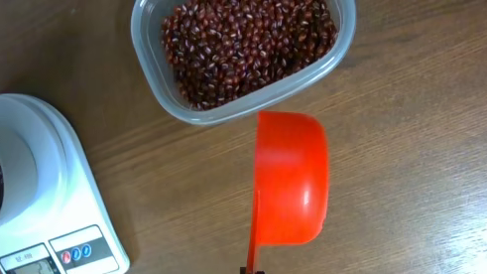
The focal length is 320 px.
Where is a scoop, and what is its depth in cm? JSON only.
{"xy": [291, 157], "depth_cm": 10.8}
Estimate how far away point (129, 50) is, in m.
0.330
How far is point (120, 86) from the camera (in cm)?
33.7
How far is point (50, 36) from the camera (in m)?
0.345
